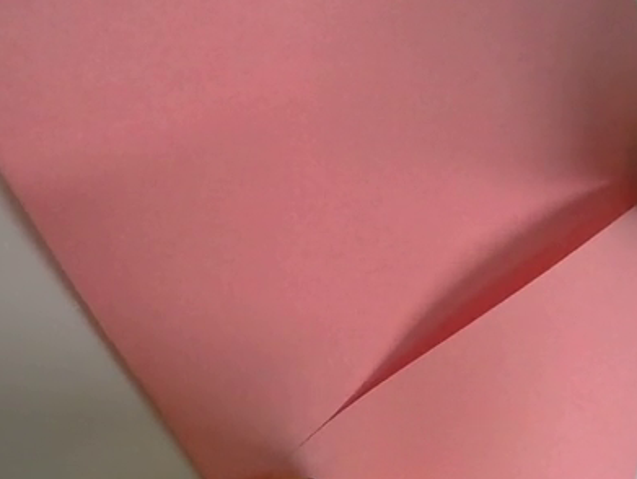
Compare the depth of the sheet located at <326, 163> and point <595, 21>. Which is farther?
Comparing how far the sheet located at <326, 163> and point <595, 21> are from the camera, the farther is point <595, 21>.
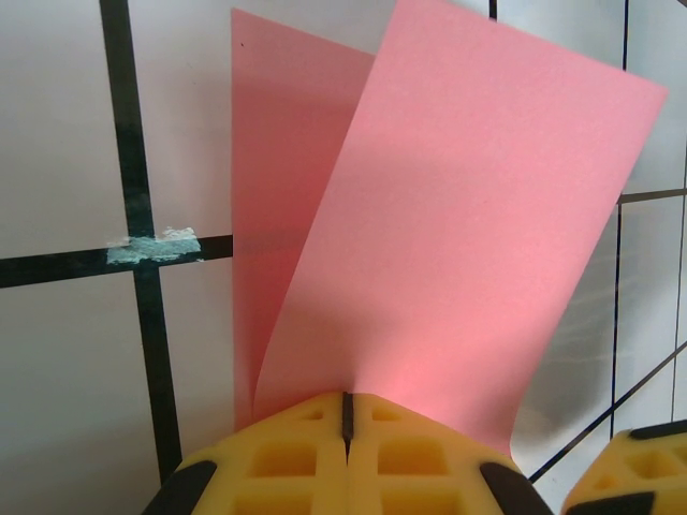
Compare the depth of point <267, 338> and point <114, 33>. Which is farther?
Comparing how far point <267, 338> and point <114, 33> are from the camera, the farther is point <267, 338>.
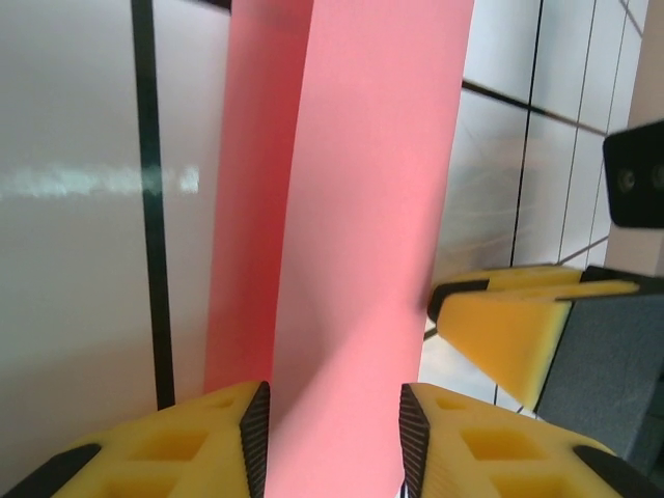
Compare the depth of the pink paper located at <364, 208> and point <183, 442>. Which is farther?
Comparing how far the pink paper located at <364, 208> and point <183, 442> are from the camera, the farther is the pink paper located at <364, 208>.
